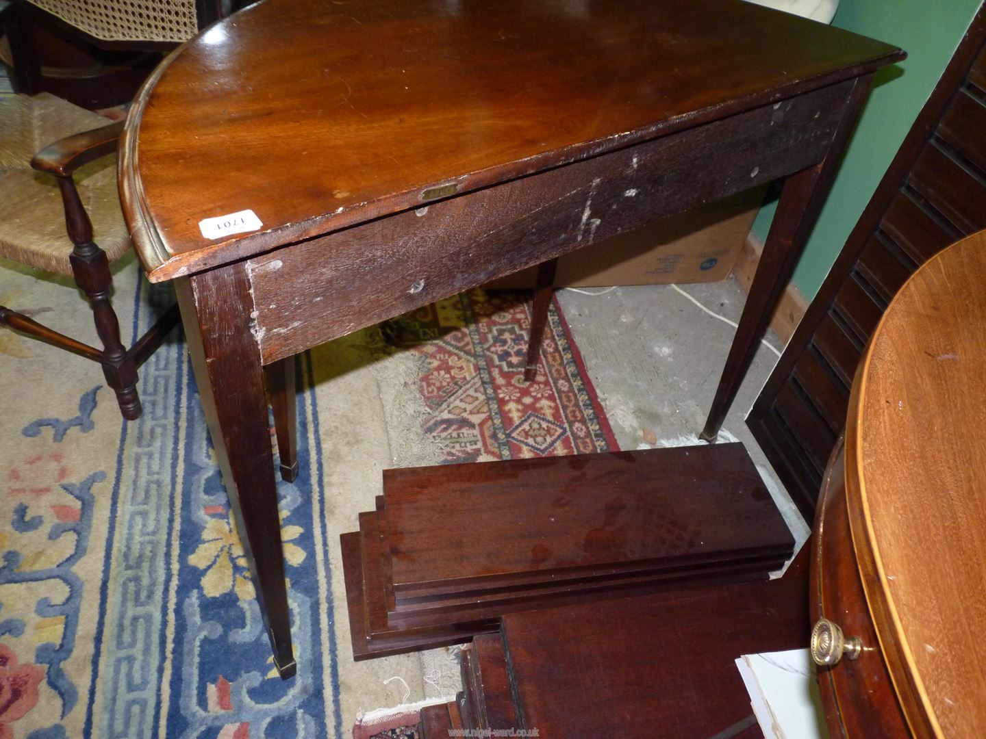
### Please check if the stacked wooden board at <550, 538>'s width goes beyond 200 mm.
yes

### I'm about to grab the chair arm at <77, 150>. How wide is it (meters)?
0.049 m

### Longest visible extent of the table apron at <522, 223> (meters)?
0.872 m

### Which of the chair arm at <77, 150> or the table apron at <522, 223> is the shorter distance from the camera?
the table apron

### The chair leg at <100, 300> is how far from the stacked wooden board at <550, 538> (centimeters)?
95.5 cm

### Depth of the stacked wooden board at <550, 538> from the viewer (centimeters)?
175.1 cm

